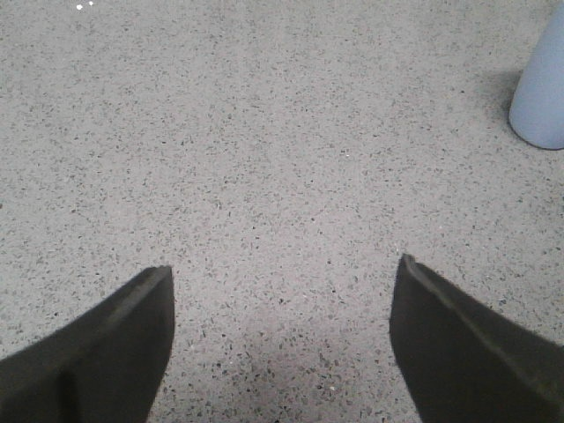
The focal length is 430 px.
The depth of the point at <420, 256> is eleven inches.
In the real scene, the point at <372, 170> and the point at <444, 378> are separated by ten inches, point to point.
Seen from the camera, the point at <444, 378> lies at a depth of three inches.
